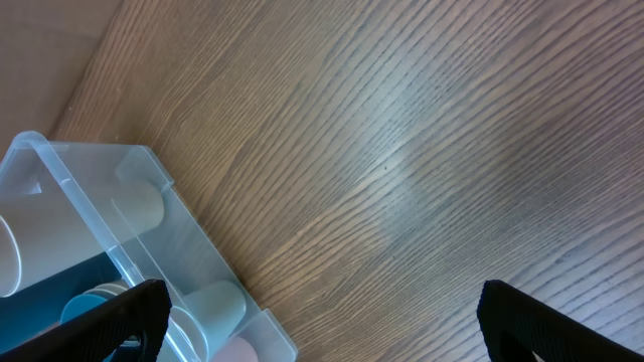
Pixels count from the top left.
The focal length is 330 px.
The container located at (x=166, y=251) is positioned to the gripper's left.
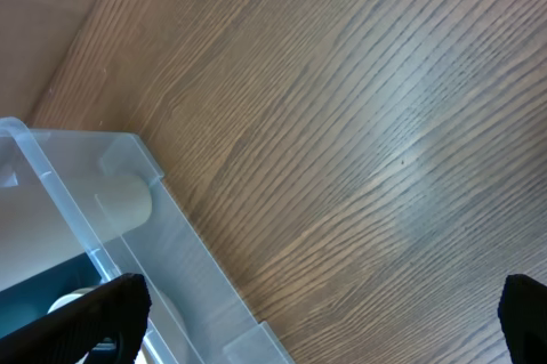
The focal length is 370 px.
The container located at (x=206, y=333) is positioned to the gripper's left.
